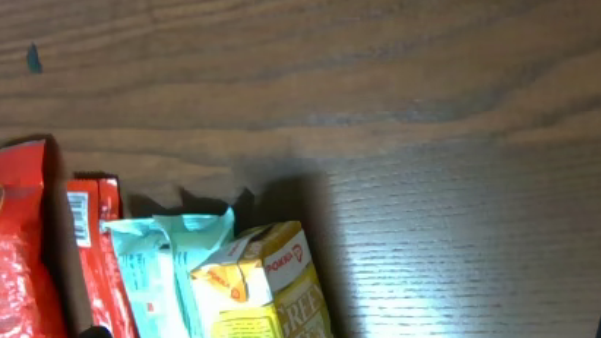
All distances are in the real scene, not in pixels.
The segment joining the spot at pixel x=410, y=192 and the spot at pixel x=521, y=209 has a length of 0.05 m.
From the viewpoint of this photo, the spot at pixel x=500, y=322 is 0.23 m away.
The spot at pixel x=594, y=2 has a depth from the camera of 0.19 m.
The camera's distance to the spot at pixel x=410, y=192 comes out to 0.23 m.
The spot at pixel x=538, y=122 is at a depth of 0.20 m.
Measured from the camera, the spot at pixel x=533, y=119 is 0.21 m away.
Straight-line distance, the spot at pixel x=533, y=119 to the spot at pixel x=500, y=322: 0.10 m.
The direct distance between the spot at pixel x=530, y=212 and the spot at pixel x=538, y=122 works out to 0.04 m.
